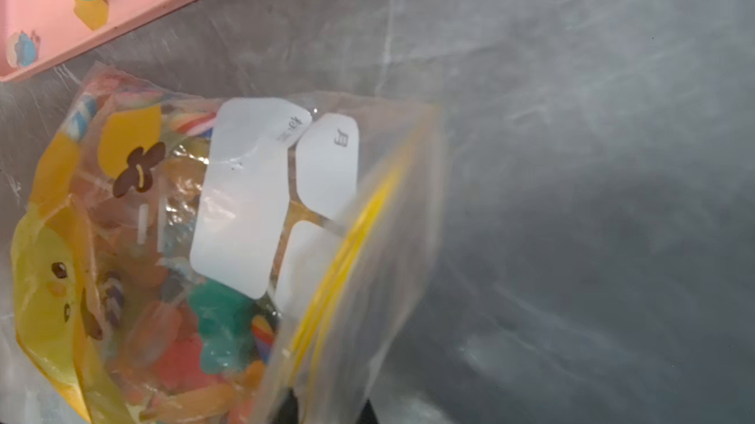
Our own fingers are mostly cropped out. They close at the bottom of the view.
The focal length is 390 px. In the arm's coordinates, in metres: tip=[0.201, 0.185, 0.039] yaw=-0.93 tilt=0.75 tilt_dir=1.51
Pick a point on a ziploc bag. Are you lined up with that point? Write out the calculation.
Ziploc bag: at (200, 240)
Where the gripper would land if it went straight down: (327, 405)
Offset right in the image: about -0.048 m
Offset up in the image: about 0.034 m
Image right, in the arm's axes = (cos(yaw), sin(yaw)) = (cos(-0.93), sin(-0.93)) = (0.598, -0.802)
Image up, in the arm's axes = (-sin(yaw), cos(yaw)) = (0.802, 0.598)
Move = offset right * image right + offset up * image up = -0.048 * (0.598, -0.802) + 0.034 * (0.802, 0.598) = (-0.001, 0.059) m
Goal = tip + move = (0.201, 0.185) + (-0.001, 0.059) = (0.200, 0.244) m
Length of the move = sqrt((-0.001)^2 + 0.059^2) = 0.059 m
Lined up (within 0.02 m)? 0.059 >= 0.02, so no
